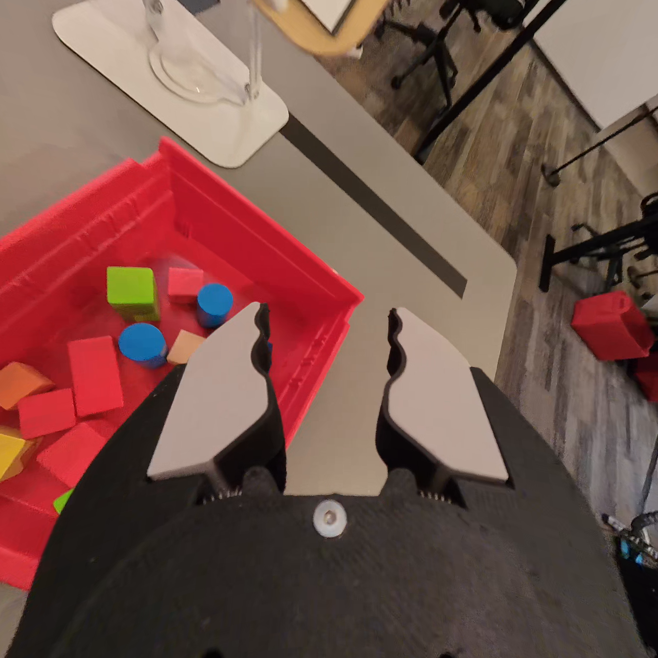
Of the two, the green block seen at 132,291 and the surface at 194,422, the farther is the green block seen at 132,291.
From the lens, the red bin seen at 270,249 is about two hundred sixty-six millimetres away.
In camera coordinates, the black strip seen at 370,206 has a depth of four hundred forty-four millimetres.
